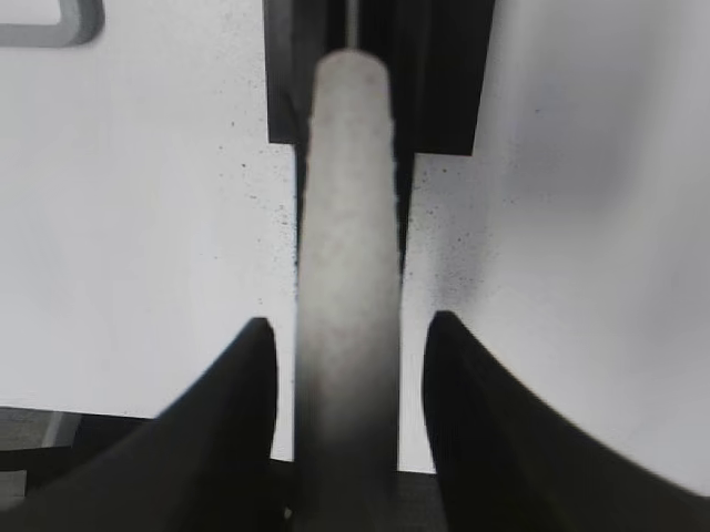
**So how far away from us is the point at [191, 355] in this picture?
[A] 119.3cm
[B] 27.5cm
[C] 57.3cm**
[B]

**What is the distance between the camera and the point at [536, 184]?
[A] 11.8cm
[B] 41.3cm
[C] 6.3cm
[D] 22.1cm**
[D]

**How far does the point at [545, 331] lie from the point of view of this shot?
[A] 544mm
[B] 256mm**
[B]

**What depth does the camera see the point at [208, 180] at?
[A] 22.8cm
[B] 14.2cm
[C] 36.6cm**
[A]

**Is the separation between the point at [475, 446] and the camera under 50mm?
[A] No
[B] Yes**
[A]

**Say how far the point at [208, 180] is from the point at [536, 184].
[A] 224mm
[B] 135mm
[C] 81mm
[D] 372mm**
[B]

